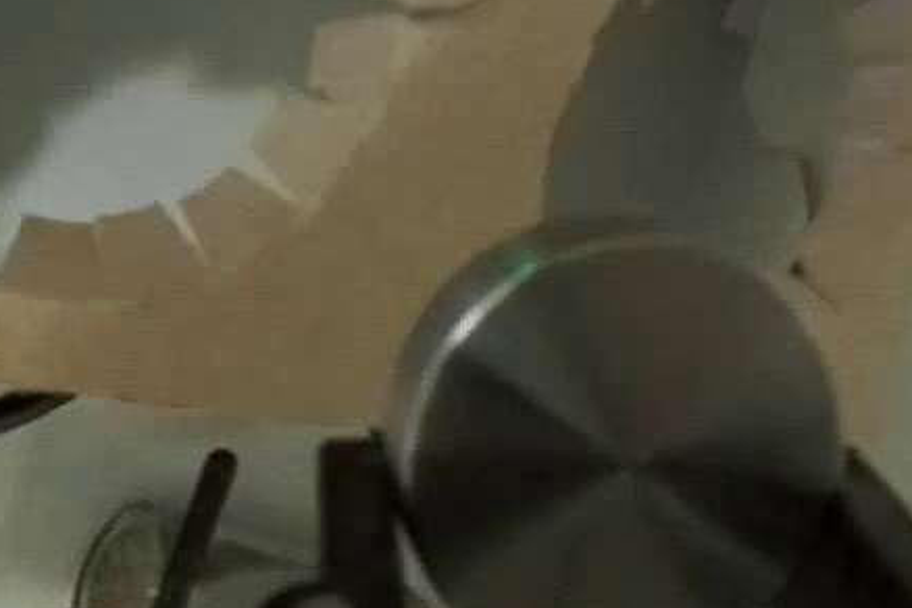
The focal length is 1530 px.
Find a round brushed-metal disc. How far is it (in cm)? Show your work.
Location: (615, 421)
Edge pixels: (404, 498), (830, 383)
Size in pixels = √((830 - 404)² + (498 - 383)²) = 441 px
Physical size ≈ 4.5 cm
Depth = focal length · physical size / size in pixels = 1530 · 4.5 / 441 = 15.6 cm
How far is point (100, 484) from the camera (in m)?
0.372
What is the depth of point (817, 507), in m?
0.154
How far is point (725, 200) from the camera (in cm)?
30.7
